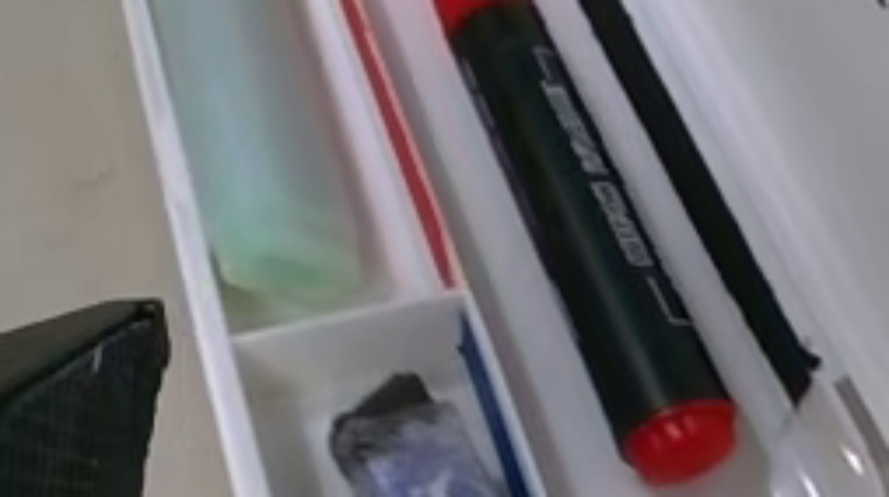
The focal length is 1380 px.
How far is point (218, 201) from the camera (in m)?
0.23
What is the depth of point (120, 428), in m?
0.09
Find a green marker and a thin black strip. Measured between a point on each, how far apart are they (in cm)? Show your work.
Green marker: pixel (239, 57), depth ≈ 24.6 cm
Thin black strip: pixel (792, 362), depth ≈ 22.6 cm
Gap in the image plane ≈ 10.8 cm
Depth gap = 24.6 - 22.6 = 2.0 cm
Straight-line distance = √(gap in the image plane² + depth gap²) = √(10.8² + 2.0²) = 11.0 cm
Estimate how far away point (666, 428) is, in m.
0.21
